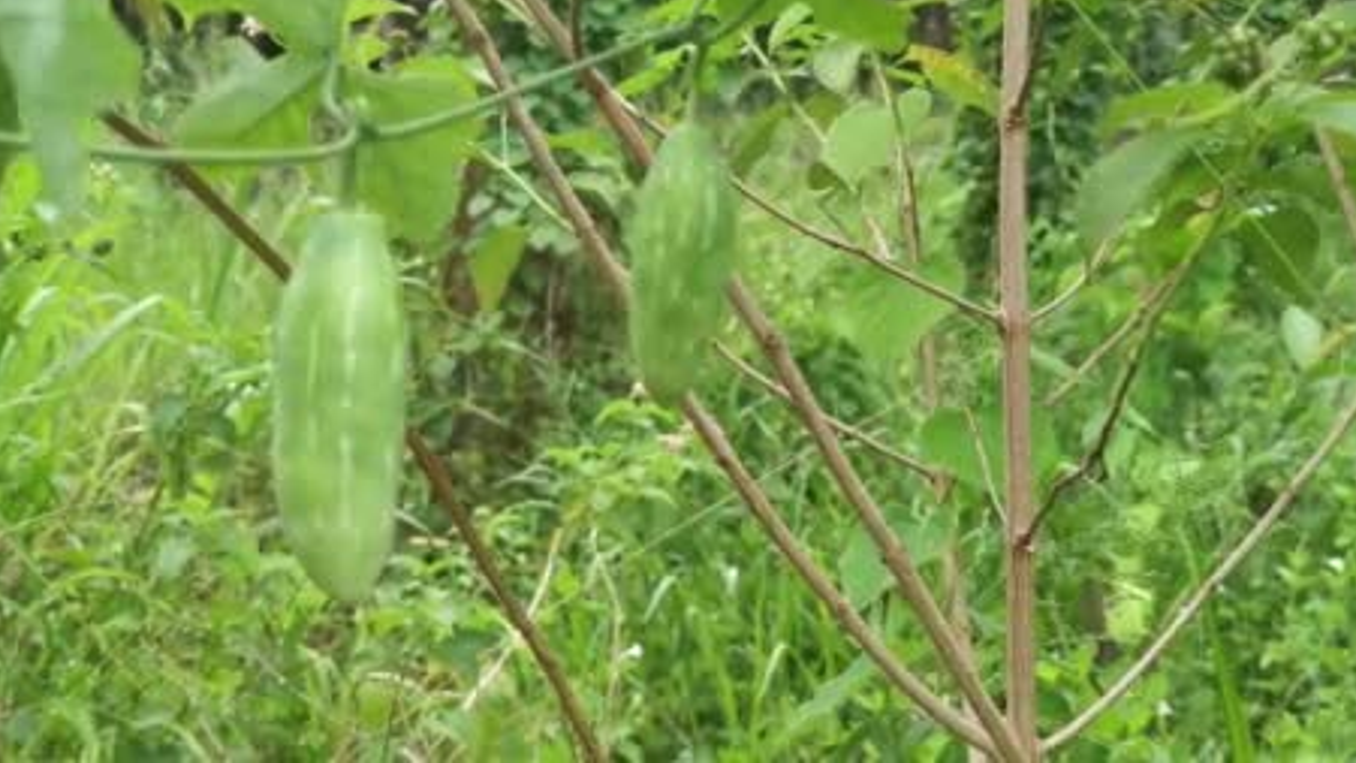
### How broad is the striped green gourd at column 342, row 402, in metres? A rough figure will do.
0.02

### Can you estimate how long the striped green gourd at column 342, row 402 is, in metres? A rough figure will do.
0.06

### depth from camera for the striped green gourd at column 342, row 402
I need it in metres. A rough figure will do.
0.50

